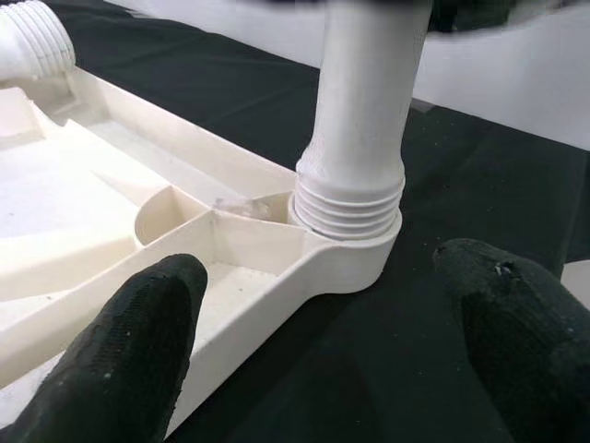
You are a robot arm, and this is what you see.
### Where along the depth axis is the round corner socket at (355, 254), counting from the camera (cm)? Digits only.
17.3

### Which one is farther, camera-wise: the spot at pixel (542, 194) or the spot at pixel (336, 62)?
spot at pixel (542, 194)

### Which is at less depth: the spot at pixel (312, 235) or the spot at pixel (375, 113)?
spot at pixel (375, 113)

### what depth is the spot at pixel (334, 68) at
In cm, please. Digits only.
13.9

### In this photo, does the spot at pixel (433, 205) lie less than 48 cm from the point the shot was taken from? Reply YES or NO.
YES

